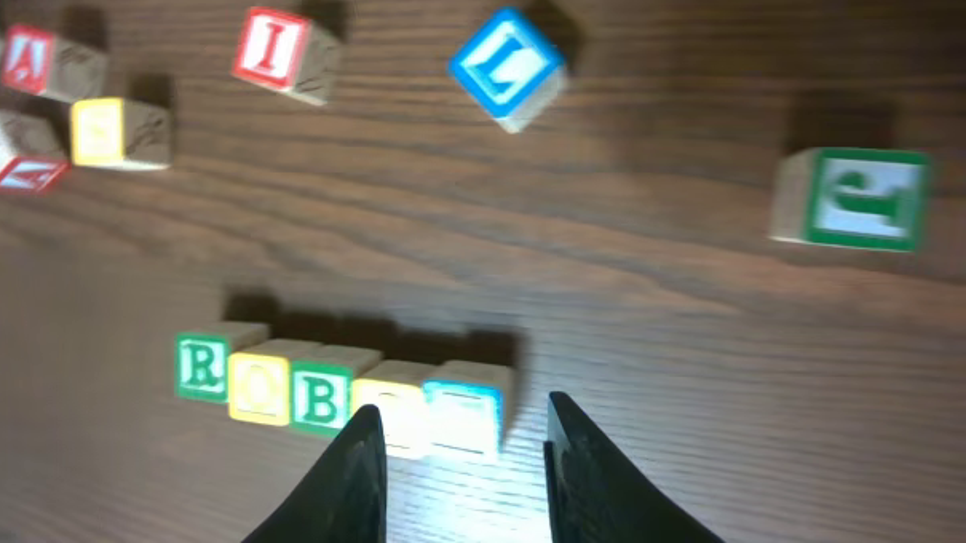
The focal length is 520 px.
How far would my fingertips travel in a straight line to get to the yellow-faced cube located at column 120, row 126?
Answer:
0.230 m.
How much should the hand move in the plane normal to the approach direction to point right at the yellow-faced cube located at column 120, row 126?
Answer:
0.154 m left; 0.025 m up.
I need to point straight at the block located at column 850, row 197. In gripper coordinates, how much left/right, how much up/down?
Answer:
0.122 m right; 0.021 m up.
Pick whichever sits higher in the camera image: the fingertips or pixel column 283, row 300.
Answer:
Pixel column 283, row 300.
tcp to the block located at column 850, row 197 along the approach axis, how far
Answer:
0.079 m.
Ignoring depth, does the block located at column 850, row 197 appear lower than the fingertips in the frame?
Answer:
No.
